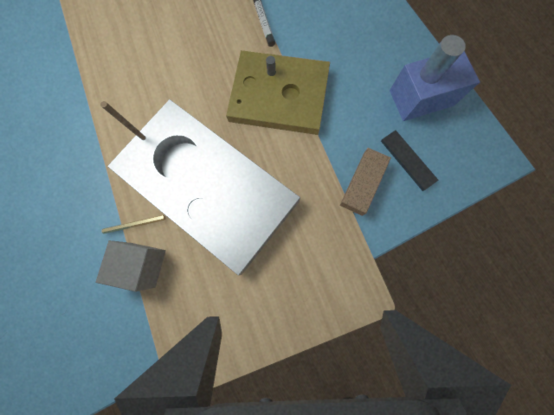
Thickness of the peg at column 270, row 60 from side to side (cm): 1
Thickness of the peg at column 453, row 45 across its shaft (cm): 2
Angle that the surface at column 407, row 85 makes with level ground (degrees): 90
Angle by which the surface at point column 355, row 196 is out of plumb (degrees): 90
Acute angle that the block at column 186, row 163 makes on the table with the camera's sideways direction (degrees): 38
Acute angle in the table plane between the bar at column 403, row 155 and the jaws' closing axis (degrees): 57
